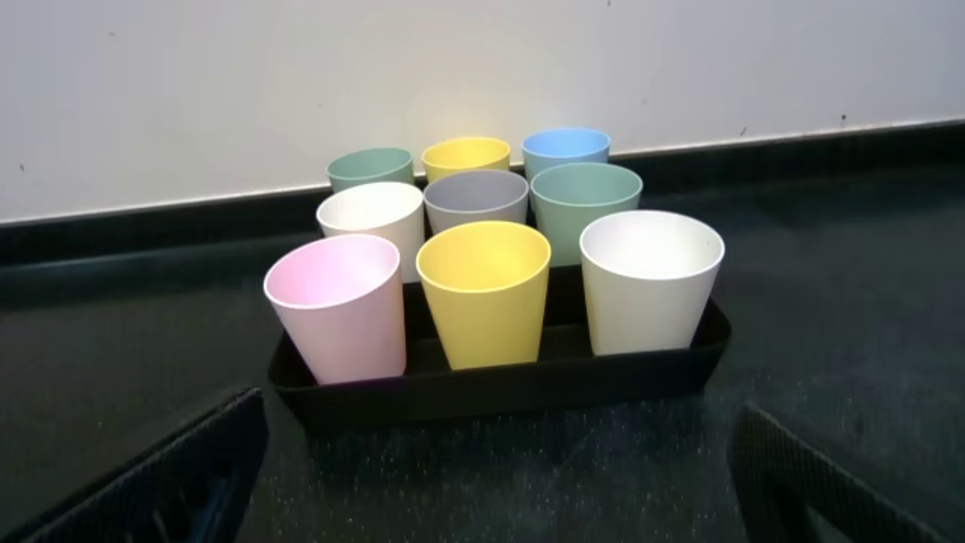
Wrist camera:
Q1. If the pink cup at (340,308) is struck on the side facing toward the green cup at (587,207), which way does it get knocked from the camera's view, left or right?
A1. left

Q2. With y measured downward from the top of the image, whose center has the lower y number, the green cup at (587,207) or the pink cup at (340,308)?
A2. the green cup

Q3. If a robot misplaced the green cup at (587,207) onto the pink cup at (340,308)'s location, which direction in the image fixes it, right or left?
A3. right

